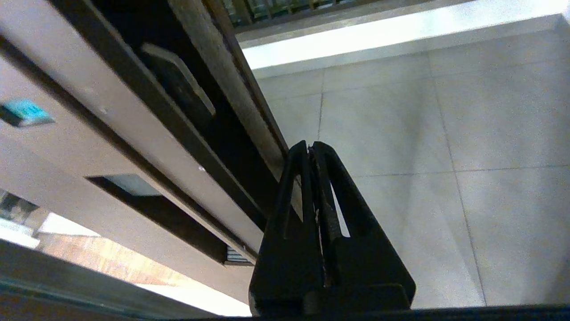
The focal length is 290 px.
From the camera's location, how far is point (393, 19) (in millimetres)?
1349

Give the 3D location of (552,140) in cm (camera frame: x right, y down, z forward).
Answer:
(95.0, -8.5, 101.1)

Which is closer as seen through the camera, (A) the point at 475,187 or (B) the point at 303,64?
(A) the point at 475,187

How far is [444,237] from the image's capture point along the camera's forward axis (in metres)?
0.97

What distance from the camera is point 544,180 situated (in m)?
0.95

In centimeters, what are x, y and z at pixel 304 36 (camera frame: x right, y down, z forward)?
(9.8, -68.8, 154.9)

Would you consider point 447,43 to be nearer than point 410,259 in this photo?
No

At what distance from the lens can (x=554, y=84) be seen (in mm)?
1110

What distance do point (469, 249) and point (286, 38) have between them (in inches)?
51.49

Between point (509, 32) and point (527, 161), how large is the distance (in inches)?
28.93

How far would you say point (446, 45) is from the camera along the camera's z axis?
1.38m

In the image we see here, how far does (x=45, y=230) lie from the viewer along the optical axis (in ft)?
5.50

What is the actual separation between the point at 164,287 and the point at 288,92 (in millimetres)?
1133

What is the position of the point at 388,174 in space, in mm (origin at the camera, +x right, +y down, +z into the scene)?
(409, 46, 1146)

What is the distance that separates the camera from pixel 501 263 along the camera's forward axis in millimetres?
883

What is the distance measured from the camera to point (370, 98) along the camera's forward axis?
136.4cm

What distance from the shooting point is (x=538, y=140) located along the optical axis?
3.368 feet

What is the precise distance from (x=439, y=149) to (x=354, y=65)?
636mm

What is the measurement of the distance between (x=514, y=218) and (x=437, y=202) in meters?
0.23

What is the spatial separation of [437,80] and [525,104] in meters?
0.34

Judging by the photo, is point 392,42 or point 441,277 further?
point 392,42
